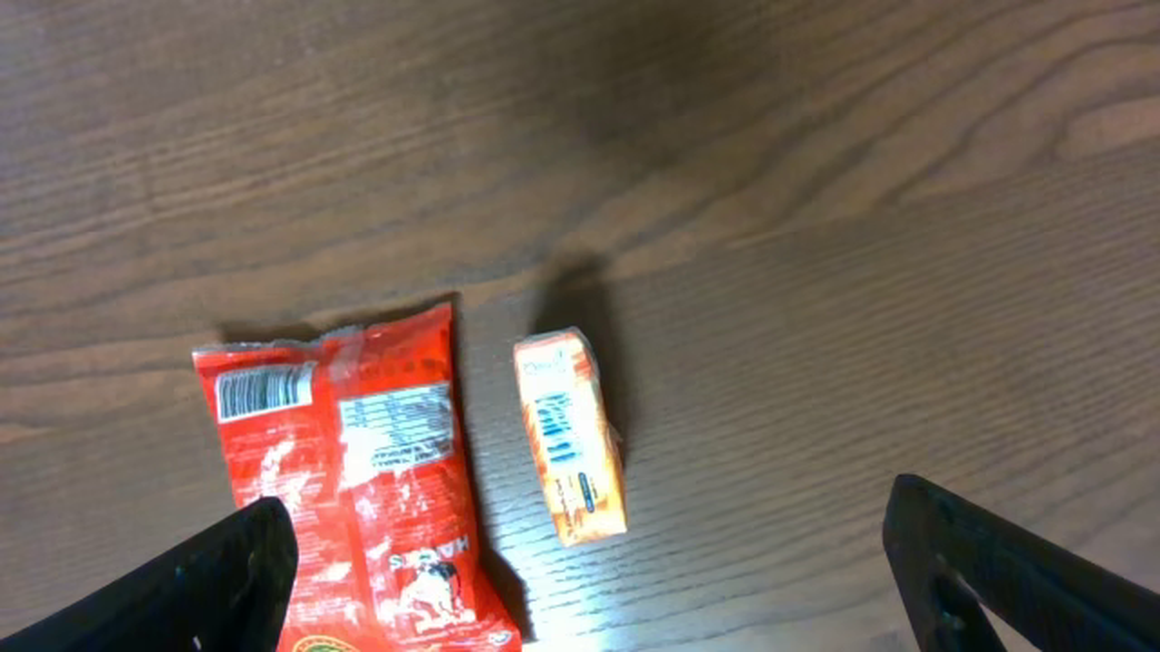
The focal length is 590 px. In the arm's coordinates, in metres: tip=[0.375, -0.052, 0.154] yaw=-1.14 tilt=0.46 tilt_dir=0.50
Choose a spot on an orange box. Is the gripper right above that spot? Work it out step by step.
Orange box: pixel (557, 377)
Spot straight below the gripper: (587, 432)
Gap right in the picture ≈ -0.010 m
Gap up in the picture ≈ 0.019 m
Picture right, in the arm's axes = (cos(yaw), sin(yaw)) = (cos(-1.14), sin(-1.14)) = (0.418, -0.909)
Picture up, in the arm's axes = (-sin(yaw), cos(yaw)) = (0.909, 0.418)
Move = gap right * picture right + gap up * picture up = -0.010 * (0.418, -0.909) + 0.019 * (0.909, 0.418) = (0.013, 0.017) m
Goal = tip + move = (0.375, -0.052) + (0.013, 0.017) = (0.388, -0.035) m
Length of the move = sqrt(0.013^2 + 0.017^2) = 0.021 m
Lined up (within 0.02 m)? 0.021 >= 0.02, so no
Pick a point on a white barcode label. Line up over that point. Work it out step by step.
White barcode label: pixel (260, 390)
Spot straight below the gripper: (587, 432)
Gap right in the picture ≈ -0.131 m
Gap up in the picture ≈ 0.012 m
Picture right, in the arm's axes = (cos(yaw), sin(yaw)) = (cos(-1.14), sin(-1.14)) = (0.418, -0.909)
Picture up, in the arm's axes = (-sin(yaw), cos(yaw)) = (0.909, 0.418)
Move = gap right * picture right + gap up * picture up = -0.131 * (0.418, -0.909) + 0.012 * (0.909, 0.418) = (-0.044, 0.124) m
Goal = tip + move = (0.375, -0.052) + (-0.044, 0.124) = (0.331, 0.072) m
Length of the move = sqrt((-0.044)^2 + 0.124^2) = 0.132 m
Lined up before the move (within 0.02 m)? 0.132 >= 0.02, so no
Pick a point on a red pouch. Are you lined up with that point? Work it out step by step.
Red pouch: pixel (332, 408)
Spot straight below the gripper: (587, 432)
Gap right in the picture ≈ -0.100 m
Gap up in the picture ≈ 0.005 m
Picture right, in the arm's axes = (cos(yaw), sin(yaw)) = (cos(-1.14), sin(-1.14)) = (0.418, -0.909)
Picture up, in the arm's axes = (-sin(yaw), cos(yaw)) = (0.909, 0.418)
Move = gap right * picture right + gap up * picture up = -0.100 * (0.418, -0.909) + 0.005 * (0.909, 0.418) = (-0.037, 0.093) m
Goal = tip + move = (0.375, -0.052) + (-0.037, 0.093) = (0.338, 0.041) m
Length of the move = sqrt((-0.037)^2 + 0.093^2) = 0.100 m
Lined up (within 0.02 m)? 0.100 >= 0.02, so no
